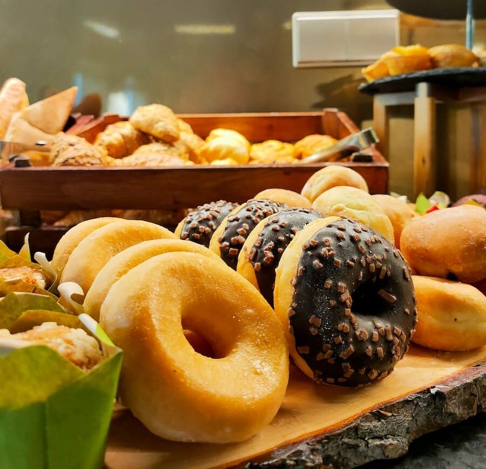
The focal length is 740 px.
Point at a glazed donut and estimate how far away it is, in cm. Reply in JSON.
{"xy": [186, 372], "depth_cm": 32.9}
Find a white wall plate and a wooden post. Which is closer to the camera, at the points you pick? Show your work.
White wall plate: at (343, 37), depth ≈ 106.7 cm
Wooden post: at (424, 141), depth ≈ 88.6 cm
Comparison: 88.6 < 106.7
Answer: wooden post
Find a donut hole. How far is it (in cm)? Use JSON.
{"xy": [204, 339], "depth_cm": 38.3}
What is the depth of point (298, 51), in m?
1.079
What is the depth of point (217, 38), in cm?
112.1
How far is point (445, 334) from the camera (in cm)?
43.4
